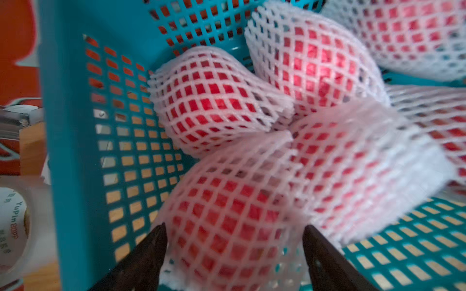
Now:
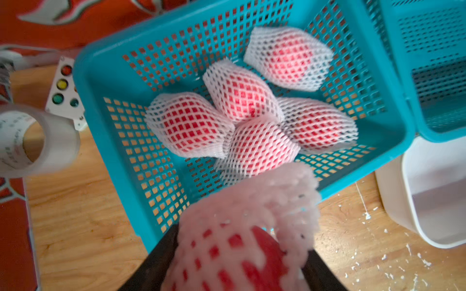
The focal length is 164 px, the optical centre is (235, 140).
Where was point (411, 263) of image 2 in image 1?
out of view
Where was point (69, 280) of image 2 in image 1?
out of view
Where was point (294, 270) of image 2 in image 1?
moved
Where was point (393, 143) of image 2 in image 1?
out of view
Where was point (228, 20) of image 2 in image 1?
out of view
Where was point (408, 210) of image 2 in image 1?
out of view
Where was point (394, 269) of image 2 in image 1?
out of view
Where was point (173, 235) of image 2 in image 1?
on the gripper
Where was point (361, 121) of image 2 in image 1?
out of view
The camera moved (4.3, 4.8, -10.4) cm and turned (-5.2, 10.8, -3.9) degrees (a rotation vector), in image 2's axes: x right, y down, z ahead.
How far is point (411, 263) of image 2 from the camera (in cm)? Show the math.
Same point in image 1: out of view, so can't triangulate
Depth ≈ 30.6 cm
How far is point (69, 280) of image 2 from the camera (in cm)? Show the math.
Same point in image 1: out of view, so can't triangulate
Depth ≈ 25.8 cm
